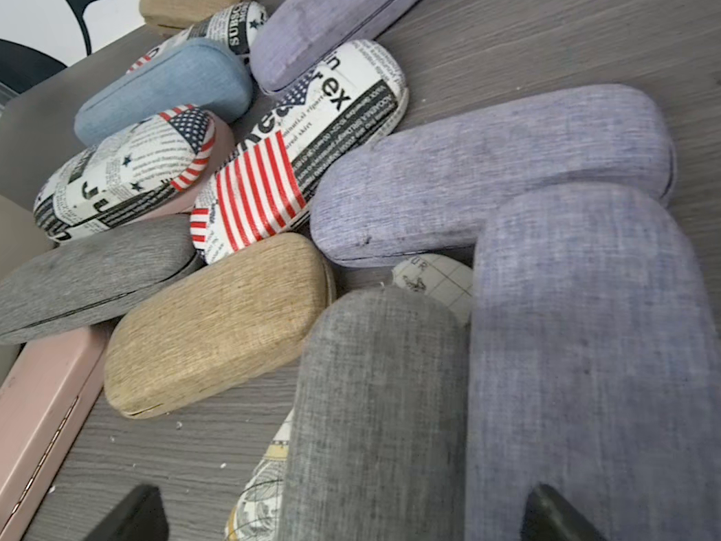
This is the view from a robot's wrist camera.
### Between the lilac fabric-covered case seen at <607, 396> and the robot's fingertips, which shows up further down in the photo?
the robot's fingertips

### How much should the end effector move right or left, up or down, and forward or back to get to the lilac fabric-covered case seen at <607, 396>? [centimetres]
right by 6.4 / up by 0.4 / forward by 2.5

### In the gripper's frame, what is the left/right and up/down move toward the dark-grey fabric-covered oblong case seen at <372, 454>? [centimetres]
right by 0.6 / down by 2.7

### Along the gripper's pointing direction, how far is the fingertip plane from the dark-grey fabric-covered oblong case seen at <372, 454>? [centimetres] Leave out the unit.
3.5

